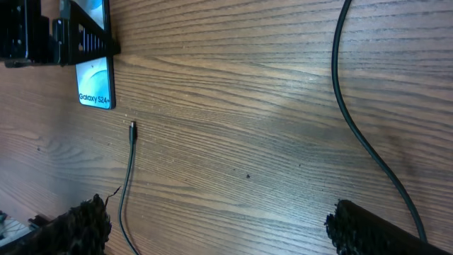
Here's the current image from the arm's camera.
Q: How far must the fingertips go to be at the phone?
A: 319 millimeters
